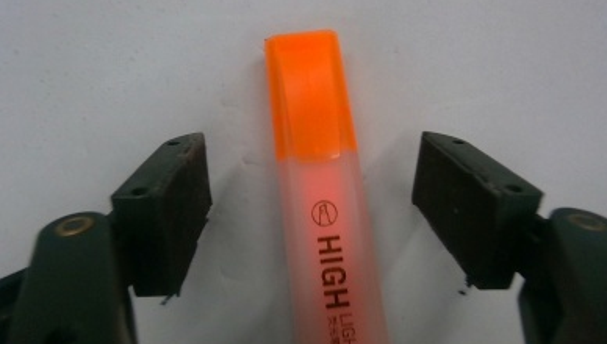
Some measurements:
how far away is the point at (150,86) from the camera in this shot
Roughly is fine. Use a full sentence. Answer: From the look of it, the point at (150,86) is 11 cm from the camera.
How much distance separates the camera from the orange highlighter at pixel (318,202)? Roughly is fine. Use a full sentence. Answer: The z-distance from the camera to the orange highlighter at pixel (318,202) is 9 cm.
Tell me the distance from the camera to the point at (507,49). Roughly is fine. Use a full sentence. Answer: Measured from the camera, the point at (507,49) is 12 cm away.
